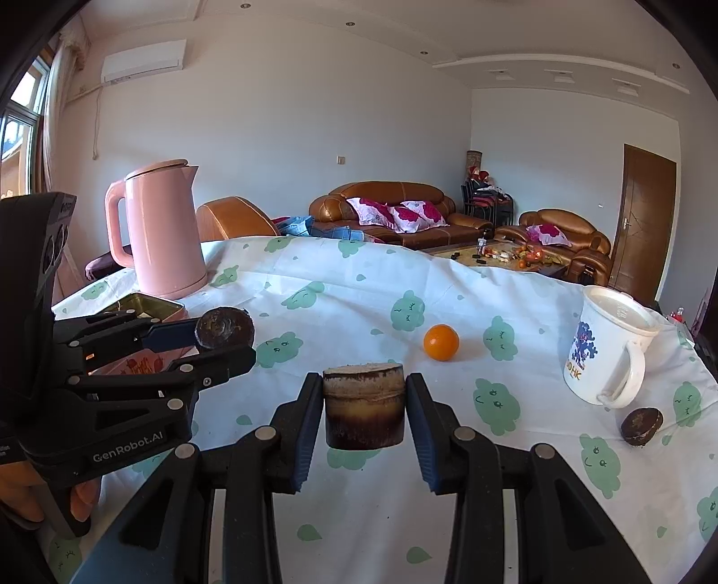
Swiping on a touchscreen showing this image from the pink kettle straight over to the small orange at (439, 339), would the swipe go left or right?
Right
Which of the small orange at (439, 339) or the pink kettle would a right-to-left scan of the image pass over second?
The pink kettle
